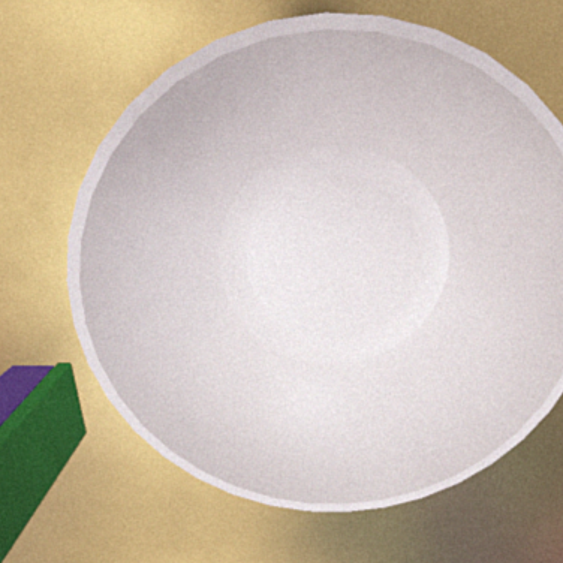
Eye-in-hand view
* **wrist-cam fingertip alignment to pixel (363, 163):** Left 0.0 in and up 0.9 in.
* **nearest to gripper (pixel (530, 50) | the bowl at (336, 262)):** The bowl.
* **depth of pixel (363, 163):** 6.5 in.
